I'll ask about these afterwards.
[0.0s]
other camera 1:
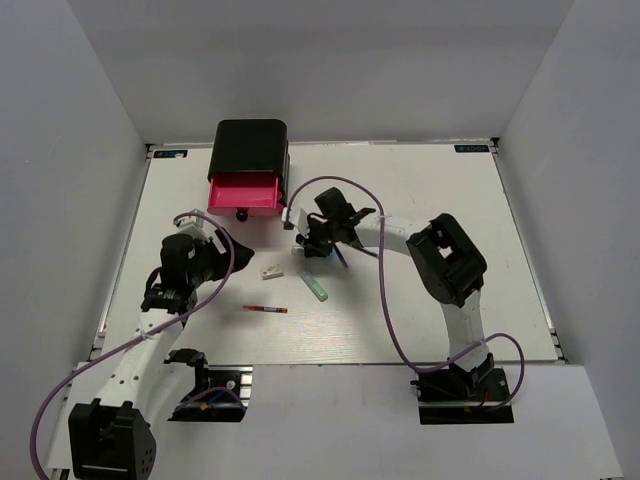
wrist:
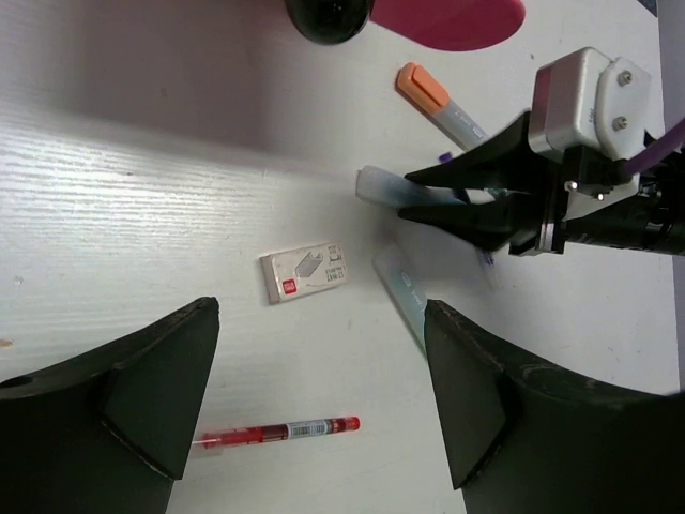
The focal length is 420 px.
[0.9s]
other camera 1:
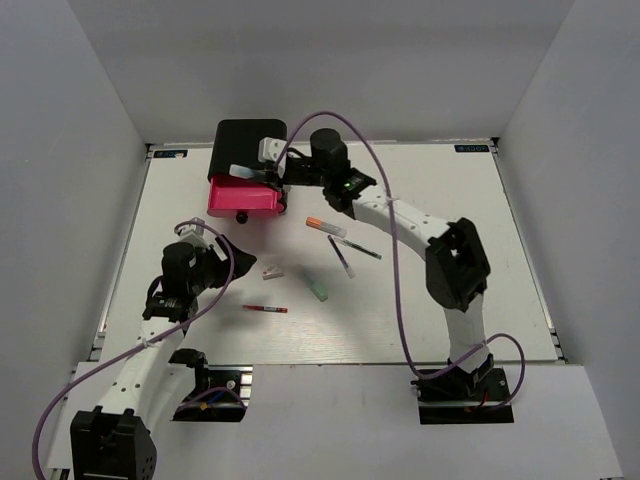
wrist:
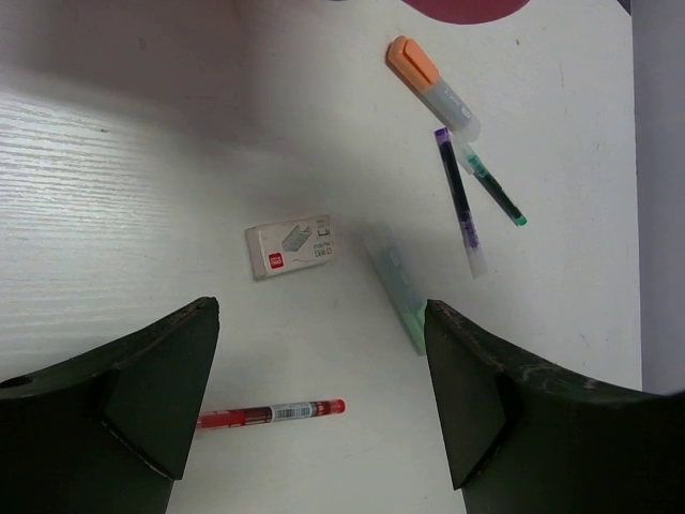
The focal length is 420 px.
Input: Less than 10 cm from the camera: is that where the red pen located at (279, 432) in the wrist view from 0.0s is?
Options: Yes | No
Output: No
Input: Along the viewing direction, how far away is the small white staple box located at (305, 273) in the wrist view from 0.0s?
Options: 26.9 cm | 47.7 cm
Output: 26.9 cm
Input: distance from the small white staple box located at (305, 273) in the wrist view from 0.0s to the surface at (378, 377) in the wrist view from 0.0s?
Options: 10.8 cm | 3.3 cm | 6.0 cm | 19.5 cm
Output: 10.8 cm
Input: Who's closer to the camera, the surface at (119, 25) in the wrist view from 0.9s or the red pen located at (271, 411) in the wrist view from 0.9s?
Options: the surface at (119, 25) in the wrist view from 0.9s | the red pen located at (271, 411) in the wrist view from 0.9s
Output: the surface at (119, 25) in the wrist view from 0.9s
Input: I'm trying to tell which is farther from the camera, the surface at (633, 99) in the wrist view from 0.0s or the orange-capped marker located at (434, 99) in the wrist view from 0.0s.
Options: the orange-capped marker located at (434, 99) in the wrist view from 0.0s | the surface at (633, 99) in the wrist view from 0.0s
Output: the orange-capped marker located at (434, 99) in the wrist view from 0.0s
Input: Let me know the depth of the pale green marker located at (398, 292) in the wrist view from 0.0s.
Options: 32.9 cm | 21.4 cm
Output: 32.9 cm
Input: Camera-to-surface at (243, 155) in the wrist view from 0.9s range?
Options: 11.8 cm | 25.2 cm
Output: 25.2 cm
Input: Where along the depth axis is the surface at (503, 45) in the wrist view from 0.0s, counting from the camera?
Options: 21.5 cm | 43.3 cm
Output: 43.3 cm
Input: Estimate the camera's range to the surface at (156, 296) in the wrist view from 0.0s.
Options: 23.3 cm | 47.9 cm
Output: 23.3 cm
